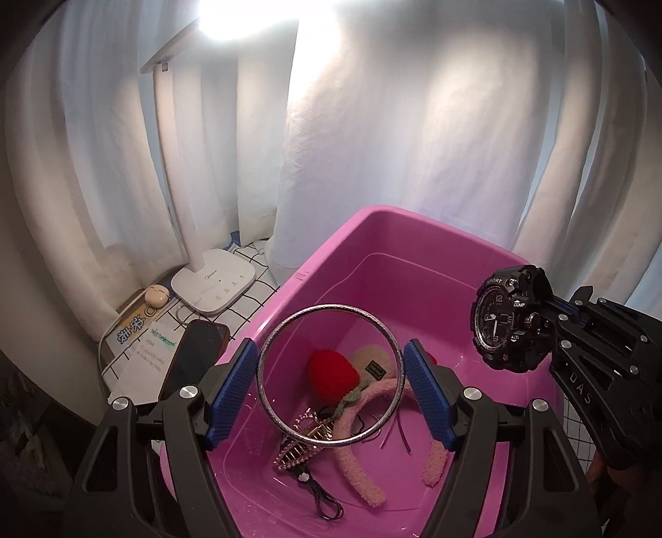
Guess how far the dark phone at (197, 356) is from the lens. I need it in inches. Around 13.2in.
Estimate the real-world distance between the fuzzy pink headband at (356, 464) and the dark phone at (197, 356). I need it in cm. Around 27.0cm.
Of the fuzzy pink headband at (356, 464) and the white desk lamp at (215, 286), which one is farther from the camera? The white desk lamp.
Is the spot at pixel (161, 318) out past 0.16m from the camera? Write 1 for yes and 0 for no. 1
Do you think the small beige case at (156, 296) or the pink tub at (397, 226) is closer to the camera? The pink tub.
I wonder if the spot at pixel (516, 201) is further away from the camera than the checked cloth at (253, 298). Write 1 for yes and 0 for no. 0
